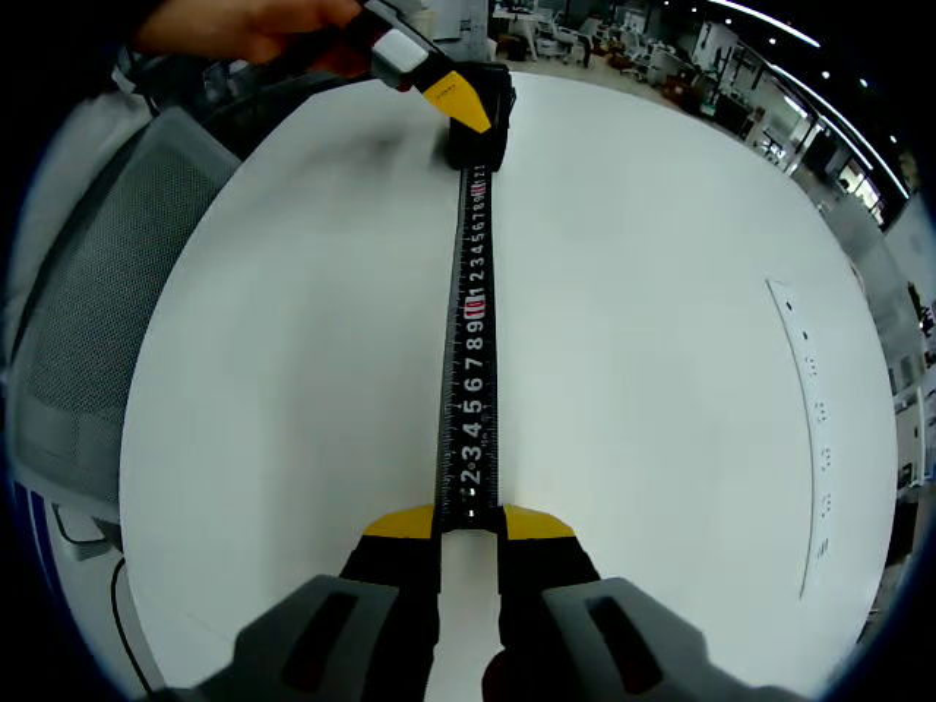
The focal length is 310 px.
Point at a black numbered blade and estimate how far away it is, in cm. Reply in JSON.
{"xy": [465, 478], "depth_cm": 11.4}
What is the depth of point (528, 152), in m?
0.226
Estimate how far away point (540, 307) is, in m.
0.165
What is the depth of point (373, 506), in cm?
12.5
